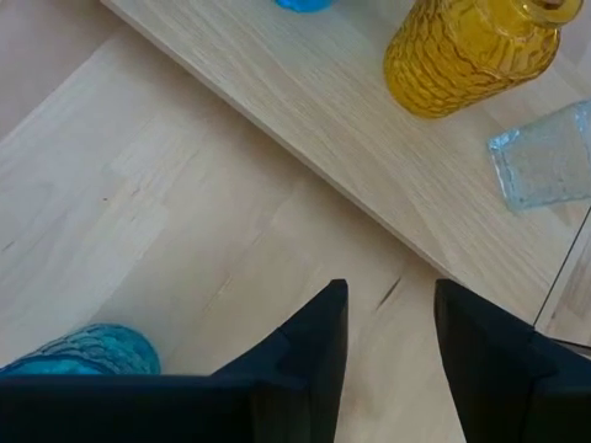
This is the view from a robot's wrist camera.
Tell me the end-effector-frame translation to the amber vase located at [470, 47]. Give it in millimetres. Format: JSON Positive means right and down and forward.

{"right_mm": 44, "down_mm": -70, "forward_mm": 103}

